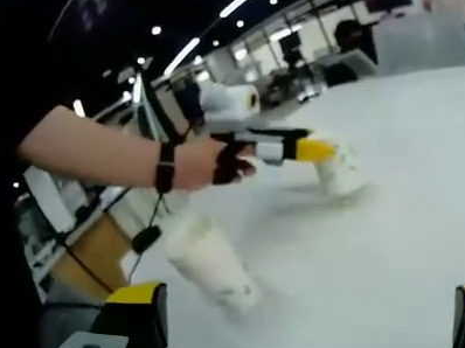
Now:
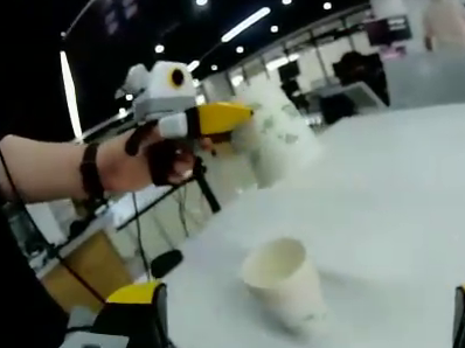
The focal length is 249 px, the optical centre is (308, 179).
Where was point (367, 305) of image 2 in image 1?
[299, 286]
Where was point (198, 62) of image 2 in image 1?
[198, 39]
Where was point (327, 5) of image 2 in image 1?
out of view
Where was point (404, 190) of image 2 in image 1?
[370, 161]
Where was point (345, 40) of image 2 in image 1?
[347, 8]
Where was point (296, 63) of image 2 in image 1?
[297, 34]
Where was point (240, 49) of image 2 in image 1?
[240, 23]
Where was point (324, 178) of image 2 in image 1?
hidden
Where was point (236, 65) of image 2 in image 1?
[238, 40]
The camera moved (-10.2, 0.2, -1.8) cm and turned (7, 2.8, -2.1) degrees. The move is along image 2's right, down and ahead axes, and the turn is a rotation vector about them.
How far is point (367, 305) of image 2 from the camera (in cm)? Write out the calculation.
In image 1: (299, 286)
Lens distortion: too large to triangulate
Estimated depth ≈ 27.3 cm
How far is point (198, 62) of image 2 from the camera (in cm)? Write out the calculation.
In image 1: (198, 39)
Lens distortion: too large to triangulate
Estimated depth ≈ 487.9 cm
